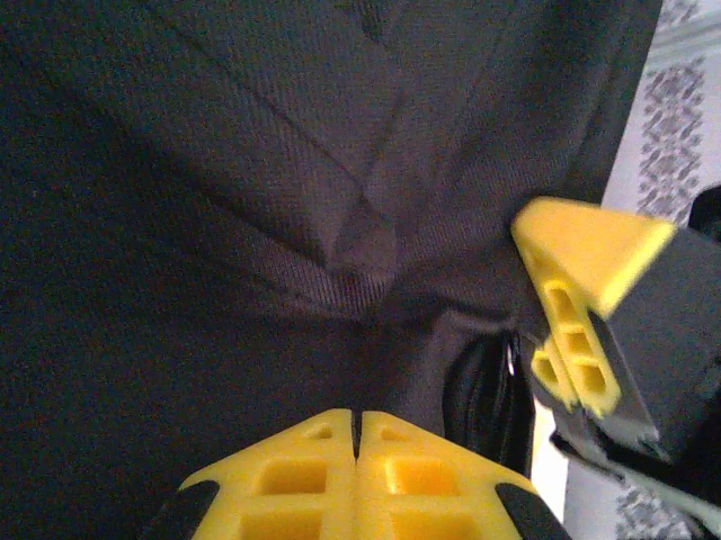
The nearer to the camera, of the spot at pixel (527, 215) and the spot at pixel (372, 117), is the spot at pixel (372, 117).
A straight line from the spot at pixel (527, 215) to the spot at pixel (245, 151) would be 9.3 cm long.
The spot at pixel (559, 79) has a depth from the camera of 13.8 cm.
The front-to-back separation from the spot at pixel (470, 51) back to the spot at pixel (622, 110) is 2.5 cm.
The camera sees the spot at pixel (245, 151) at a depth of 7.6 cm.
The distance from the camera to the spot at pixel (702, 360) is 11.7 cm.
